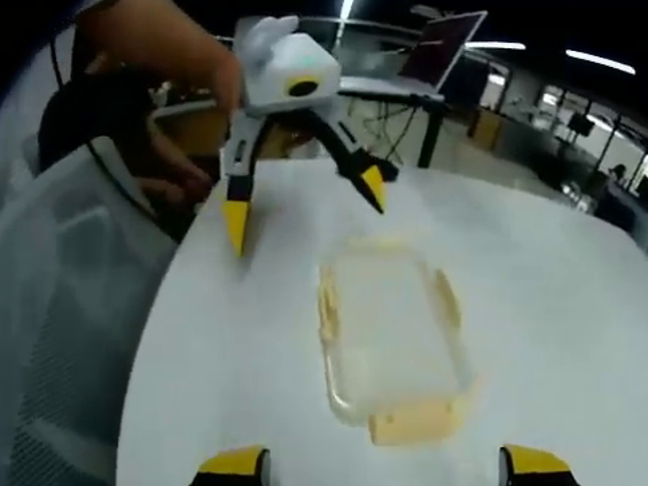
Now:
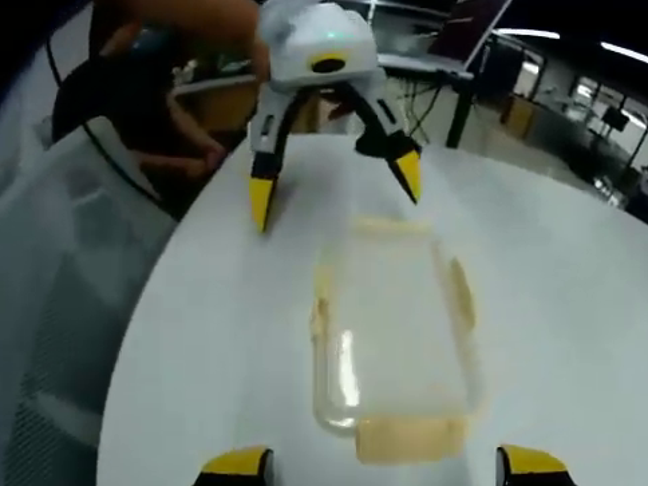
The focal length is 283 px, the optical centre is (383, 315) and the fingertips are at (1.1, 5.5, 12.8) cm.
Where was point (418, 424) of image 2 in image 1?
[421, 410]
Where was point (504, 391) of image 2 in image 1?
[491, 380]
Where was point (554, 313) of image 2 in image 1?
[531, 313]
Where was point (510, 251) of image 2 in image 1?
[486, 260]
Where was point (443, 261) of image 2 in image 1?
[429, 273]
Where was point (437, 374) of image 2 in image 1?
[432, 368]
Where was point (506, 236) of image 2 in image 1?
[482, 247]
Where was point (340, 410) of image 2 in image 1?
[354, 401]
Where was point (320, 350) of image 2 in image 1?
[331, 351]
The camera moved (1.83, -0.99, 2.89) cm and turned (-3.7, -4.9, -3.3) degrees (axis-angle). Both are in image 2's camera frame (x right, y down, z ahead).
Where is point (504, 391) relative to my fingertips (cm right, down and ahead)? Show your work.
Same point in image 1: (491, 380)
Lens distortion: too large to triangulate
Depth ≈ 18.1 cm
Right of the camera ≈ 8.5 cm
Down from the camera ≈ 5.3 cm
From the fingertips = (right, down, depth) − fingertips = (8.5, 5.3, 18.1) − (1.1, 5.5, 12.8) = (7.4, -0.2, 5.3) cm
Is that point where the fingertips would close? no
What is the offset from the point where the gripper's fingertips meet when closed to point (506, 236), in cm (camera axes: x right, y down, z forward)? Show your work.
Same point in image 1: (482, 247)
Lens distortion: too large to triangulate
Depth ≈ 29.8 cm
Right of the camera ≈ 14.4 cm
Down from the camera ≈ -9.3 cm
From the fingertips = (right, down, depth) − fingertips = (14.4, -9.3, 29.8) − (1.1, 5.5, 12.8) = (13.3, -14.8, 17.0) cm
Is that point where the fingertips would close? no
